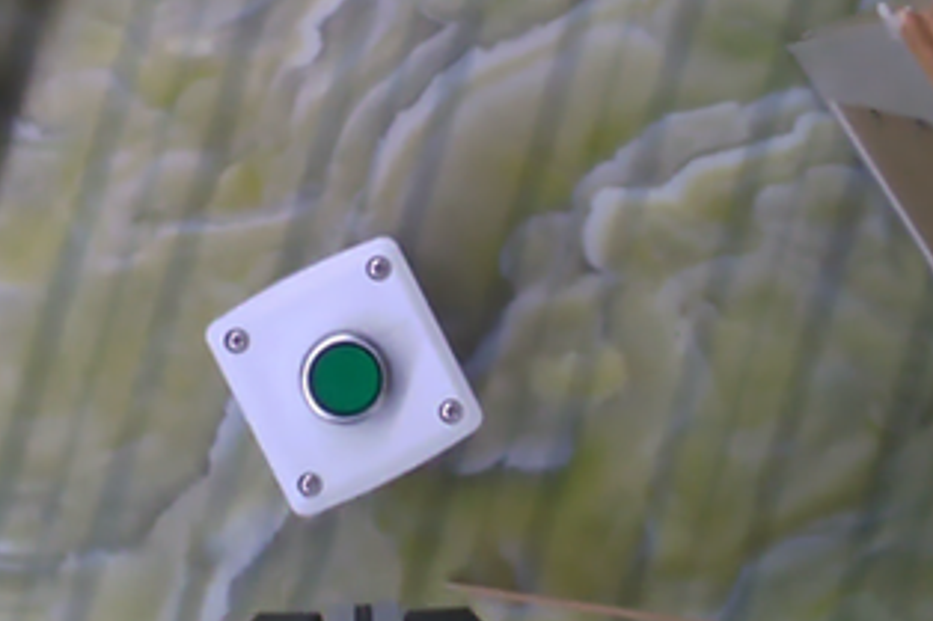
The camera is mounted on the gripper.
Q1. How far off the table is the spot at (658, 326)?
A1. Its height is 0.000 m.

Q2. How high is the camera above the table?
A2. The camera is at 0.508 m.

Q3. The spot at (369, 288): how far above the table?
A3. It's 0.073 m up.

